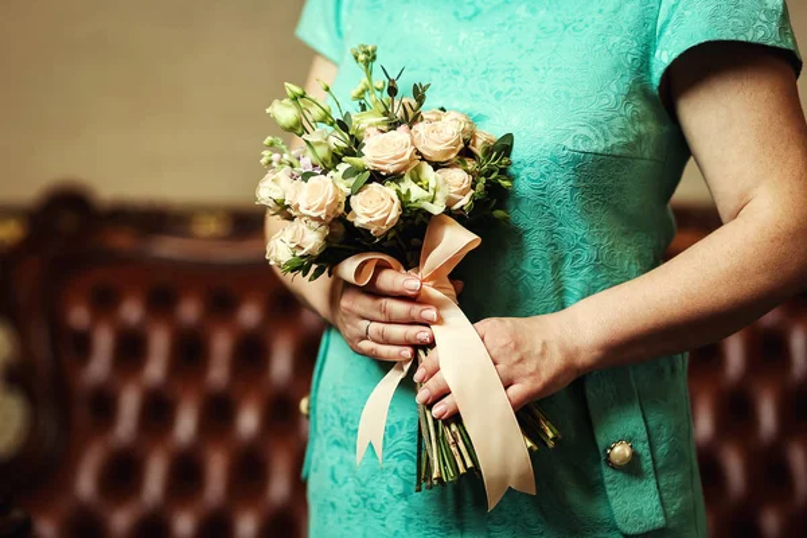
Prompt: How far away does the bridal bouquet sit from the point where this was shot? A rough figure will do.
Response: 1.02 m

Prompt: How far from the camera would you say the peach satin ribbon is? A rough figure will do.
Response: 1.05 m

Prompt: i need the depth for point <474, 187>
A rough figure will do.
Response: 1.07 m

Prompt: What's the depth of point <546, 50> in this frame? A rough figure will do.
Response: 1.11 m

